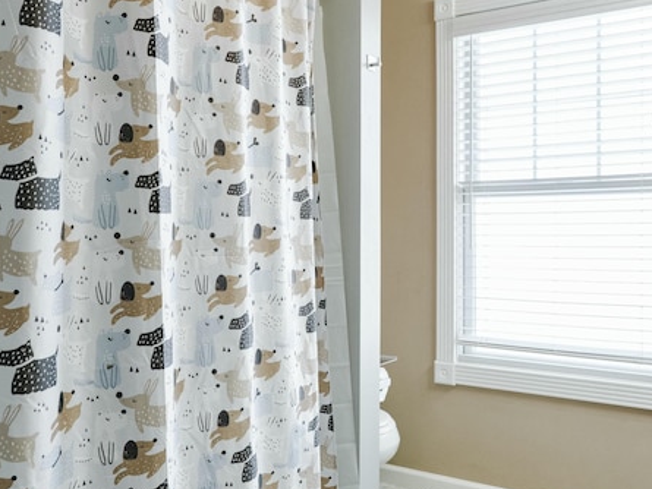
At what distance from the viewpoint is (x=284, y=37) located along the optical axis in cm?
154

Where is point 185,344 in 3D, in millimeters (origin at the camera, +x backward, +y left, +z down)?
(-1260, 278, 199)

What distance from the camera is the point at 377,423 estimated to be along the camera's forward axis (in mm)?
1781

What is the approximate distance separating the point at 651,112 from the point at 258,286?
179cm

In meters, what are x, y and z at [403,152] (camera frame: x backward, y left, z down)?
(-2.94, -0.37, -0.44)

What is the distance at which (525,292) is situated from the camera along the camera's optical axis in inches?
103

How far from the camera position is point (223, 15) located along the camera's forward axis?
131cm

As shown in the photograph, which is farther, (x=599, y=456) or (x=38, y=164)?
(x=599, y=456)

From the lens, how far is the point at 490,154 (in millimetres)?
2702

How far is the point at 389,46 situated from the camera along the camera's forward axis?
297 centimetres

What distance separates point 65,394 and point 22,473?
6.1 inches

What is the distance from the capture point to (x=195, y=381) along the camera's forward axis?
127cm

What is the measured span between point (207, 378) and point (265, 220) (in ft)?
1.21

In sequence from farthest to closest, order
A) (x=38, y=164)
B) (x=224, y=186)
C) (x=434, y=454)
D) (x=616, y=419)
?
(x=434, y=454), (x=616, y=419), (x=224, y=186), (x=38, y=164)

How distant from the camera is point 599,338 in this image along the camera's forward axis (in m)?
2.42

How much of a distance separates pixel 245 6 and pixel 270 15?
9cm

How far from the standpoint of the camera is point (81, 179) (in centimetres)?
109

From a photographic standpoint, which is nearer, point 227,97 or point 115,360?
point 115,360

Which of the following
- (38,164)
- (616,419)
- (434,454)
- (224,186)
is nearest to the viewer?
(38,164)

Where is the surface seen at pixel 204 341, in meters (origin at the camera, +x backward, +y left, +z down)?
(-1.28, 0.24, 0.20)

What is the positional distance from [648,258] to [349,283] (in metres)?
1.33

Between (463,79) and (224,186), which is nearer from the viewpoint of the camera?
(224,186)

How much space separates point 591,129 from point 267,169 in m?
1.61
